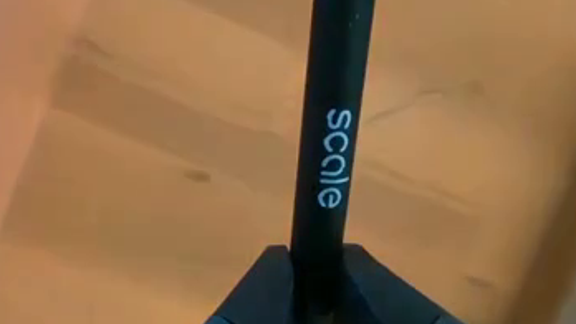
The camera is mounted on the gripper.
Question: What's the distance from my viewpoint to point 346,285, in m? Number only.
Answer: 0.089

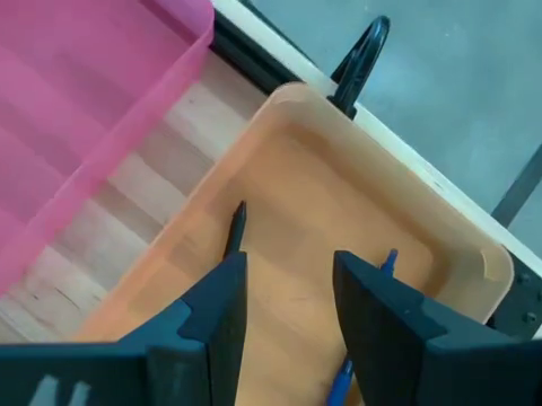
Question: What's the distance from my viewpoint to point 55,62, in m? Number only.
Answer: 0.263

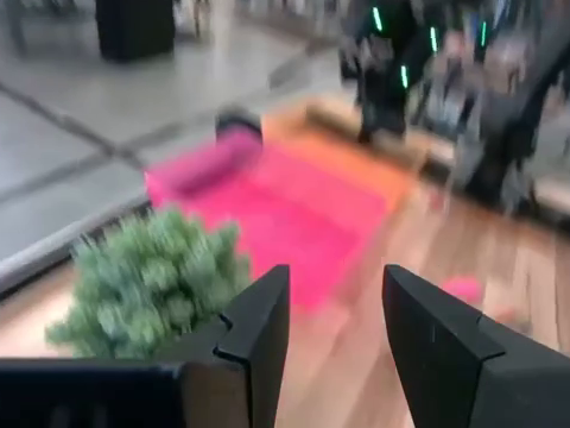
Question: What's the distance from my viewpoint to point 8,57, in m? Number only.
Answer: 2.990

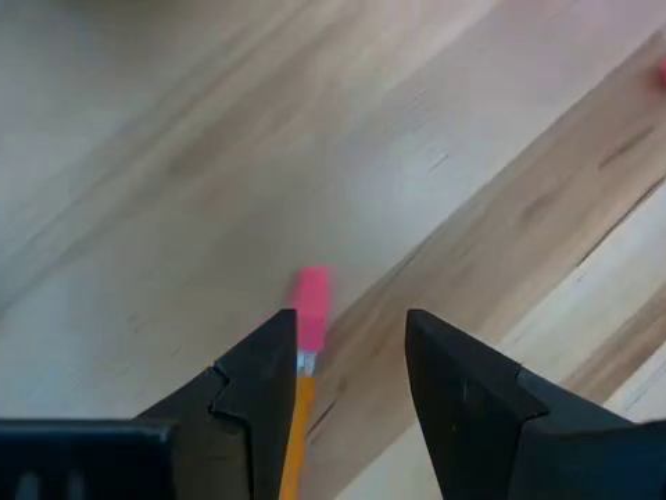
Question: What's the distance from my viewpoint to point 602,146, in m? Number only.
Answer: 0.161

